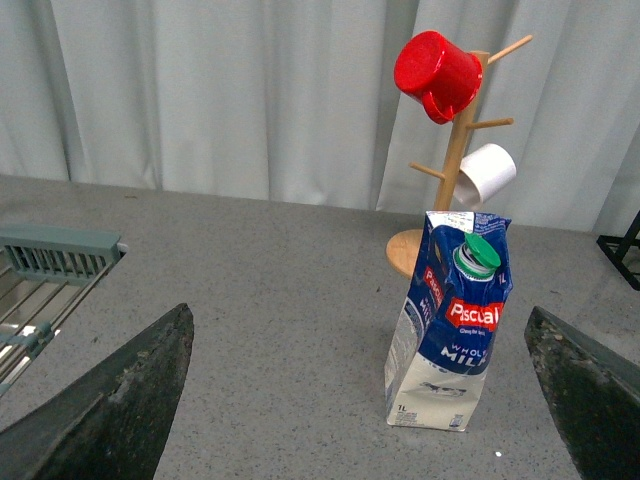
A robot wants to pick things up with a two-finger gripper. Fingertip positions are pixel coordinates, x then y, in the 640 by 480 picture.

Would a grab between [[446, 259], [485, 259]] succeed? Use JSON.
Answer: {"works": false, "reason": "too_narrow"}

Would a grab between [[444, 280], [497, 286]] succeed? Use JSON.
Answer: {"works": false, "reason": "too_narrow"}

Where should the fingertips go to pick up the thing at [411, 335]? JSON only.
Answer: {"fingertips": [[408, 266], [523, 271]]}

